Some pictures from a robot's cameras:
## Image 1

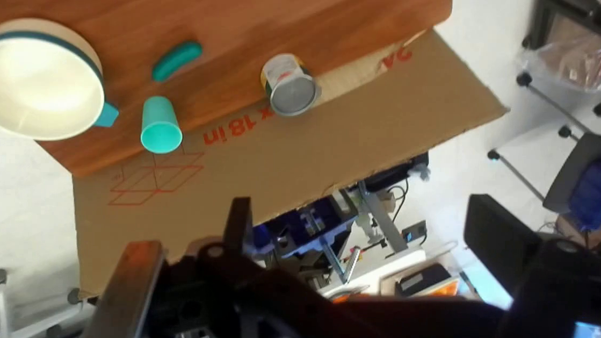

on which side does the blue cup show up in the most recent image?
Left.
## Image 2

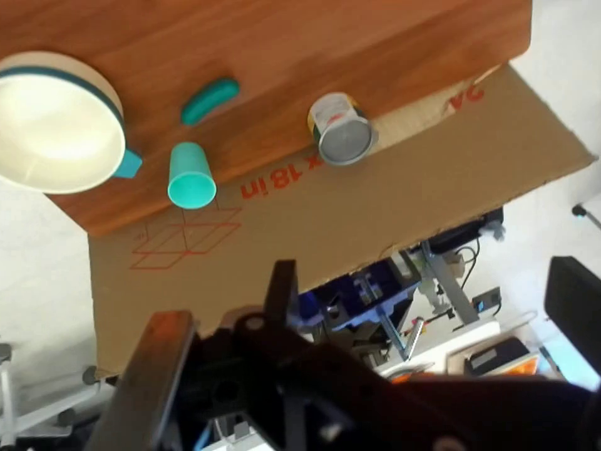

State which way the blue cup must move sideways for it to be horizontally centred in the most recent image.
Right.
